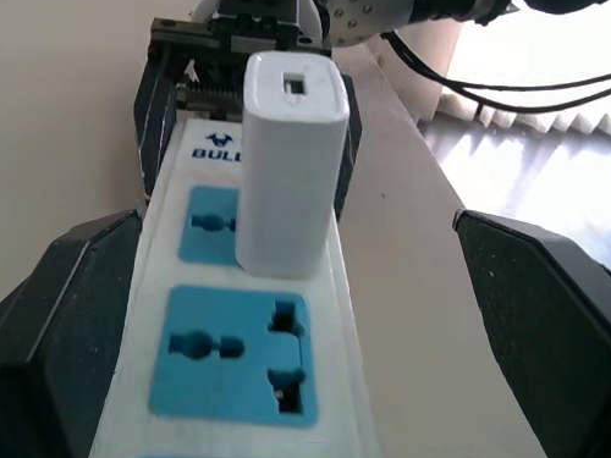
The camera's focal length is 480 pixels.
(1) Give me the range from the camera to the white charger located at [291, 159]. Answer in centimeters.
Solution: 10.7 cm
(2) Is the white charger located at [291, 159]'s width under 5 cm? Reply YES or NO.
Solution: YES
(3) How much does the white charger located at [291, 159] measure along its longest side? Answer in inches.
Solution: 2.3 in
